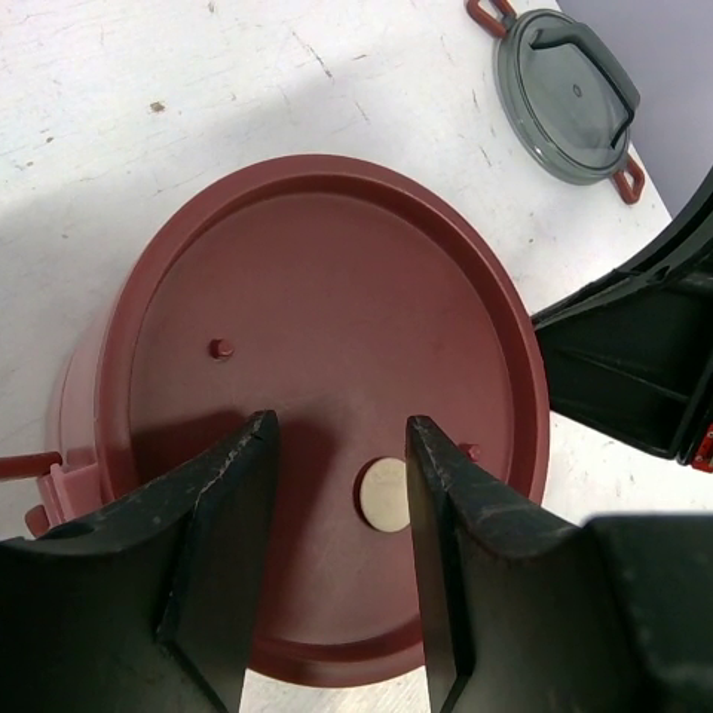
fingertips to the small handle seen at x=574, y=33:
41.0 centimetres
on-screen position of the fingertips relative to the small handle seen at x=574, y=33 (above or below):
below
